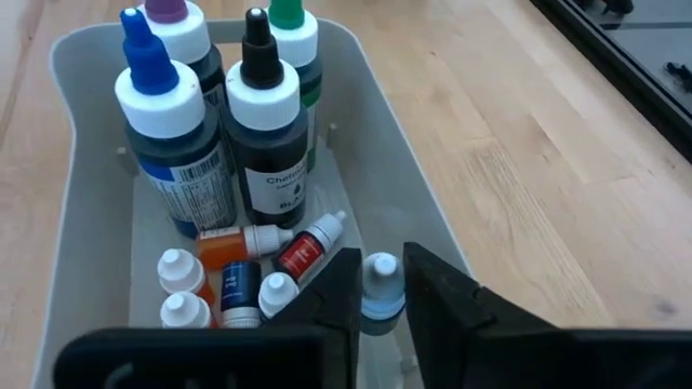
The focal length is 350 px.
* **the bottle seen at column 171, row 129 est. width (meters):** 0.032
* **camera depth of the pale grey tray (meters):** 0.199
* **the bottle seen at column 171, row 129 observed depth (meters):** 0.126
